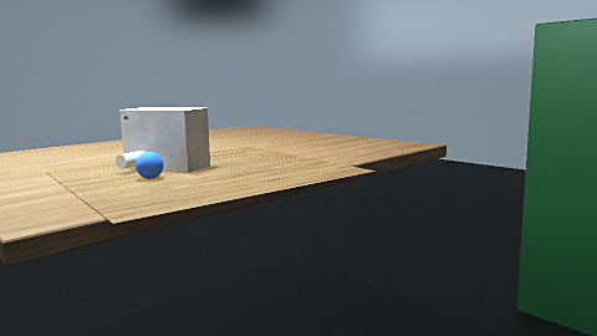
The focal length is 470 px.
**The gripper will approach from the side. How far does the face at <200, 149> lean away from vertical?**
0°

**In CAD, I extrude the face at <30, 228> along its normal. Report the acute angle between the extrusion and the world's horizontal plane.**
89°

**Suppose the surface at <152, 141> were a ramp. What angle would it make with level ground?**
90°

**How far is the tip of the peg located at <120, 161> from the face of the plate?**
2 in

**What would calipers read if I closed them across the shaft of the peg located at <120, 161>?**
1 in

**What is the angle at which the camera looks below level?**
11°

